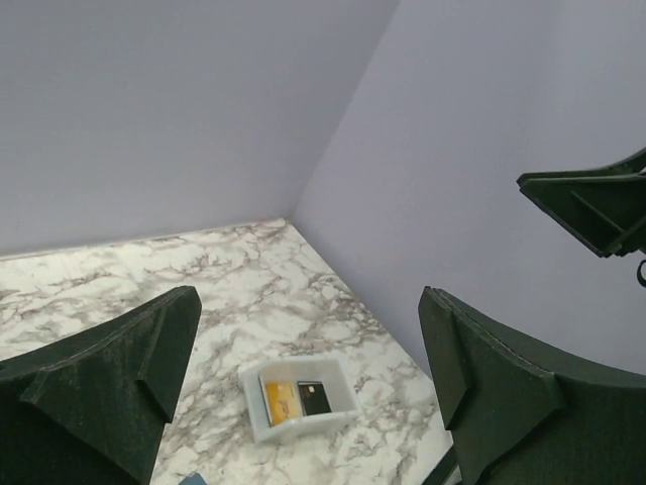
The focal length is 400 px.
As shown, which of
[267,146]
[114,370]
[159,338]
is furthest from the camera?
[267,146]

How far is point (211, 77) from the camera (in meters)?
0.686

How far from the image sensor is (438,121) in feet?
2.795

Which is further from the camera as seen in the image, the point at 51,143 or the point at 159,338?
the point at 51,143

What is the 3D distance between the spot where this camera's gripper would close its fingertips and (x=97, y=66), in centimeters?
58.8

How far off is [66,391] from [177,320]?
5.5 centimetres

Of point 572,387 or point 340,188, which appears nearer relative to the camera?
point 572,387

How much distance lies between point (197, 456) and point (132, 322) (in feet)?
1.875

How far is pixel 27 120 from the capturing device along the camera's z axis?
1.806 feet

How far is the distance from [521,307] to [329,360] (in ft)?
1.328

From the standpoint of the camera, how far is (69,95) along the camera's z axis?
561 mm

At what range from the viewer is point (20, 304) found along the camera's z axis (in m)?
0.623

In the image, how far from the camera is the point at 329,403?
2.435 feet

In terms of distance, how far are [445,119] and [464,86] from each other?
74 millimetres

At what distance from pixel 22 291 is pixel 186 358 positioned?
67.4cm

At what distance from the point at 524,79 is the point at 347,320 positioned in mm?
624

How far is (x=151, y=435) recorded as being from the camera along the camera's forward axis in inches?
4.45

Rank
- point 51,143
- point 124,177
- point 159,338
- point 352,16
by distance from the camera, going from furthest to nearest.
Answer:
point 352,16, point 124,177, point 51,143, point 159,338

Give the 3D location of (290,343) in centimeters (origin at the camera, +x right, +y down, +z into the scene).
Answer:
(-7.5, 19.8, 82.1)

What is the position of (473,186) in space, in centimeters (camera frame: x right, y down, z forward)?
(30.8, -12.7, 82.4)

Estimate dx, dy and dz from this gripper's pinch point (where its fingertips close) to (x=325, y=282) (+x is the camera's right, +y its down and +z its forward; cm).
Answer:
(0.4, 7.1, 87.7)

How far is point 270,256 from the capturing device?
3.285 ft

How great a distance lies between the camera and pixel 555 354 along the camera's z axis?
85 mm

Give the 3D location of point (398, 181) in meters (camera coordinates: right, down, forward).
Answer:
(0.171, -0.157, 0.941)

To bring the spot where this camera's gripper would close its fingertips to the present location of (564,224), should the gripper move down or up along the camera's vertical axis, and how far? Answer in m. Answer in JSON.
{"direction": "up", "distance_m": 0.037}

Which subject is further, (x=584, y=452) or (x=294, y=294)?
(x=294, y=294)

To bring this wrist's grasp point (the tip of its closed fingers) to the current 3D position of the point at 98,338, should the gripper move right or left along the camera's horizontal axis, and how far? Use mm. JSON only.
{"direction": "left", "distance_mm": 47}
